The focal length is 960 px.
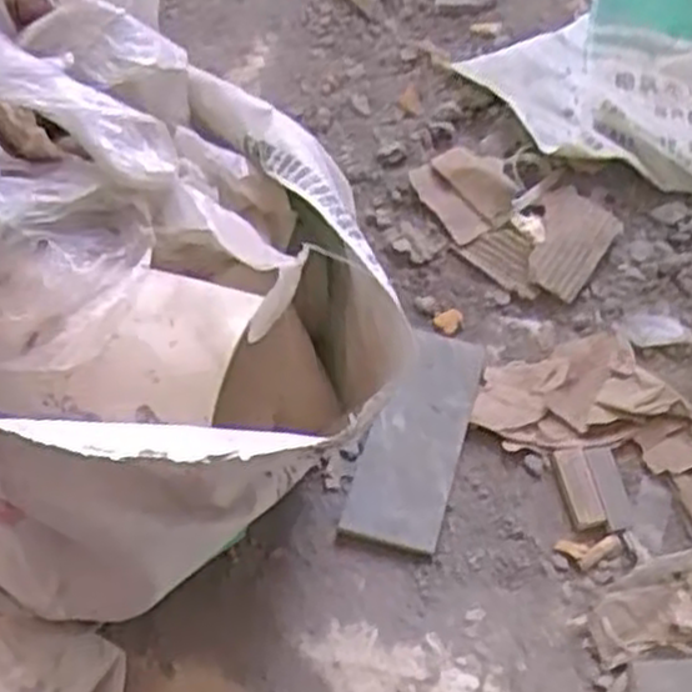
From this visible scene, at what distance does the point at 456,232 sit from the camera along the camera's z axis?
2.437ft

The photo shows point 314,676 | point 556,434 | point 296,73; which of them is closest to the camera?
point 314,676

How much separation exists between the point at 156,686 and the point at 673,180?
52.0 centimetres

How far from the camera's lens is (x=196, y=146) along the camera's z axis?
519 millimetres

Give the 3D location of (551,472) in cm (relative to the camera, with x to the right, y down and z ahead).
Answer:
(13.8, 8.7, 65.4)

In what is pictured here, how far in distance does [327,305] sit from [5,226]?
21.8 cm

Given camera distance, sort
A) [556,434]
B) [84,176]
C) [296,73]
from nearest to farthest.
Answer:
[84,176] → [556,434] → [296,73]

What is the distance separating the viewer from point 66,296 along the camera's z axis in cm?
46.9

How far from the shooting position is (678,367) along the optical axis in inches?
27.38

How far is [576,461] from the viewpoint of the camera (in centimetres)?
65.6

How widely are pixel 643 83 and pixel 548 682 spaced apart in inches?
18.90

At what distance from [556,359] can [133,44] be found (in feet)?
1.163

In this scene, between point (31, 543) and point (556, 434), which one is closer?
point (31, 543)

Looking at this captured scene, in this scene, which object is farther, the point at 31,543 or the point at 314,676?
the point at 314,676

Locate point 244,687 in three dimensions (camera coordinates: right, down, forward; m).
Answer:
(-0.064, 0.214, 0.583)

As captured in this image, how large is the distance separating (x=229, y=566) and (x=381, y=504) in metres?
0.109

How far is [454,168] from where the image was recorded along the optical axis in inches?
30.16

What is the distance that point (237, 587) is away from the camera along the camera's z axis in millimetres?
615

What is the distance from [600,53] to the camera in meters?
0.820

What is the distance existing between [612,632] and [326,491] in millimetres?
204

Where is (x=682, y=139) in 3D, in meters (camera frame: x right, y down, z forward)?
(0.256, -0.156, 0.768)

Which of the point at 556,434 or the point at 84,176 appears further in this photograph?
the point at 556,434

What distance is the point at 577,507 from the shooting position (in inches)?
25.21
